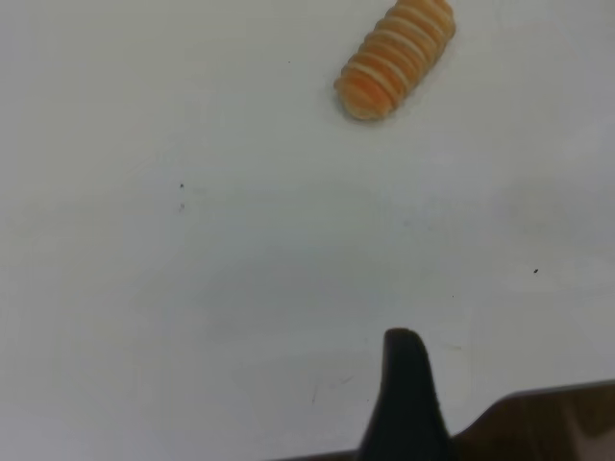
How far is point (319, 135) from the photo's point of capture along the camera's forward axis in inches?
20.60

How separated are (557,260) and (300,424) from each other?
23.4 cm

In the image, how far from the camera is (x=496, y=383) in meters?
0.415

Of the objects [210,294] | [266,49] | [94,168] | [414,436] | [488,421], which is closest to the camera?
[414,436]

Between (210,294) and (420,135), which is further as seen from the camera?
(420,135)

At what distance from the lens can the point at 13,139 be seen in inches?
20.78

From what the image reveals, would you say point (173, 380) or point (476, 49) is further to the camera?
point (476, 49)

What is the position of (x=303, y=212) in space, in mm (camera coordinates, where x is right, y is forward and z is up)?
(-9, 488, 21)

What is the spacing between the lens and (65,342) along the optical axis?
444 mm

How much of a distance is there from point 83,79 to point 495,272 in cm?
40.9

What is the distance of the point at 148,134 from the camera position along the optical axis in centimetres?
52.8

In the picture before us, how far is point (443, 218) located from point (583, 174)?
0.415ft

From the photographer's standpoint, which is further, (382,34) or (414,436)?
(382,34)

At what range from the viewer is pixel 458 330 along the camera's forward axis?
0.435 meters

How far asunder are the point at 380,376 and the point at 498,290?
0.114 meters

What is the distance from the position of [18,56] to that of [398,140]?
1.220 feet

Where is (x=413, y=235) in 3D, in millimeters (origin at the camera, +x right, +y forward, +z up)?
(80, 474, 1)

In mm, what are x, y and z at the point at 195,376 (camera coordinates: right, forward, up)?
(-86, 427, -100)

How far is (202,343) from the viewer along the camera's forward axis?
1.439 feet

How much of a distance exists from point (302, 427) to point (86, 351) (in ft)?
0.559

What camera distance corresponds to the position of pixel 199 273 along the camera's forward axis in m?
0.465

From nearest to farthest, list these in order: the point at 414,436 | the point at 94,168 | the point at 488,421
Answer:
the point at 414,436 < the point at 488,421 < the point at 94,168

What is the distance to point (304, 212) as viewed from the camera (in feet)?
1.600
